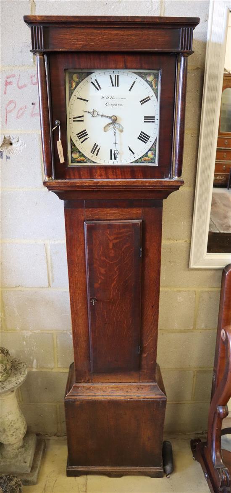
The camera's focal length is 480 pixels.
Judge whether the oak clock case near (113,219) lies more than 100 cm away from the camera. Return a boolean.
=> True
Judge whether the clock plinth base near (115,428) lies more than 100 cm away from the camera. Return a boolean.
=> True
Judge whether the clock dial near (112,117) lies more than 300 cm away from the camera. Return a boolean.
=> False
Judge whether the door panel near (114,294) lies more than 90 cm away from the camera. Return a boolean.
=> True
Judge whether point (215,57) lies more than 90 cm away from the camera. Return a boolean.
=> True
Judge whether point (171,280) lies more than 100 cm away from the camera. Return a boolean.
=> True
